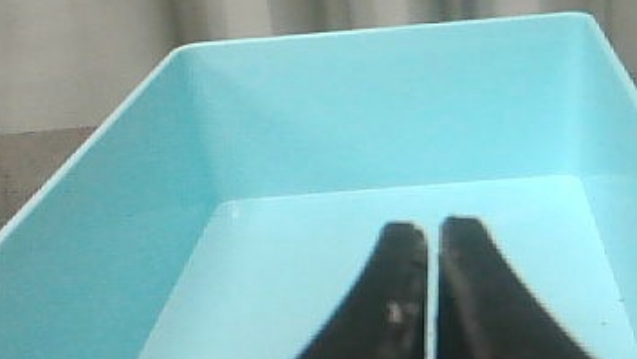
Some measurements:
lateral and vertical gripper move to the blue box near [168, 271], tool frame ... 4.8 inches to the left, 6.9 inches down
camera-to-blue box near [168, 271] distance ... 17.5 inches
